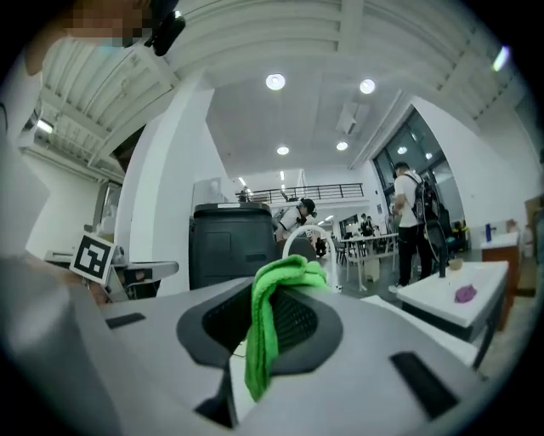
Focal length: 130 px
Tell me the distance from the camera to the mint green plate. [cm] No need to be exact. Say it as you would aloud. Not found.
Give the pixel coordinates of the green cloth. 263,320
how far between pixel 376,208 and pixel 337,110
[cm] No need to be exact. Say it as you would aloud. Four hundred nineteen centimetres.
